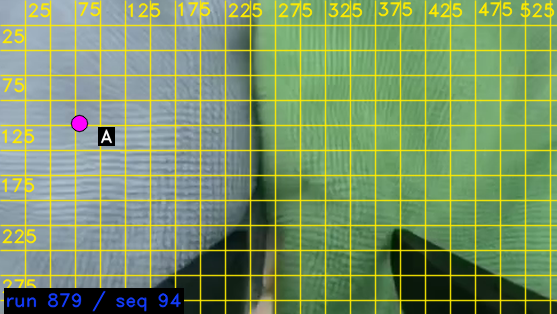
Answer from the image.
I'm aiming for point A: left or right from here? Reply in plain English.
From the hand's current position, point A is to the left.

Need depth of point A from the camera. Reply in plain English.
The distance between the lens and point A is 9.0 centimeters.

